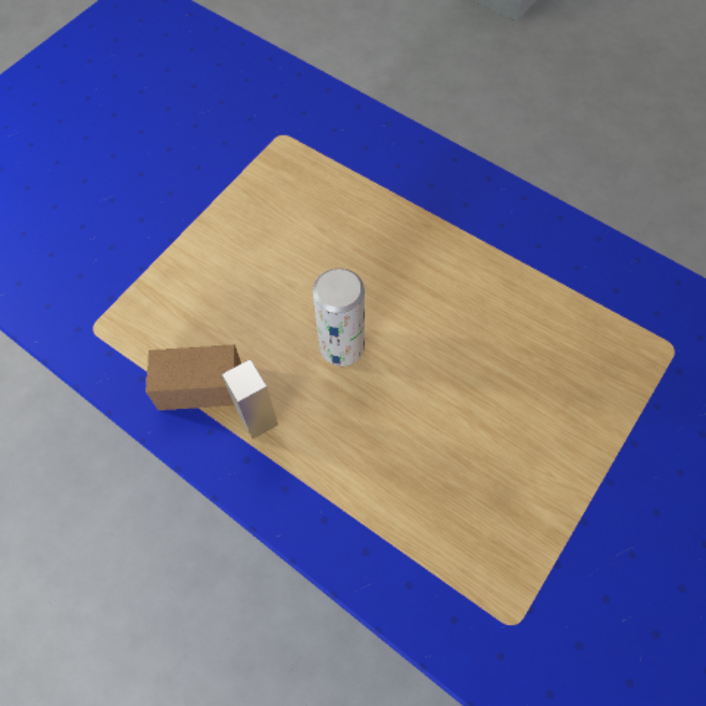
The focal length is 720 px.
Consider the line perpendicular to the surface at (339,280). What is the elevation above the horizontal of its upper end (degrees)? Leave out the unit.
90
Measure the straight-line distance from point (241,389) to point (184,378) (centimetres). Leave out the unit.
10
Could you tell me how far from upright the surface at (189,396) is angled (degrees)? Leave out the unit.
1
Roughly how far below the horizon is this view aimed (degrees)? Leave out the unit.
64
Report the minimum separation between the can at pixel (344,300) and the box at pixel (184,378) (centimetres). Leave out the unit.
9
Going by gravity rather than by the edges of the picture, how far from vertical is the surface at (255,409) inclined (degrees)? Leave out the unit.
0
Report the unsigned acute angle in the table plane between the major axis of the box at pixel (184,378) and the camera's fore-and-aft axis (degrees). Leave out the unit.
88
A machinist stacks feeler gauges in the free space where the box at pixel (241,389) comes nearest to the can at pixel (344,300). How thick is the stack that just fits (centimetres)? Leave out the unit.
9
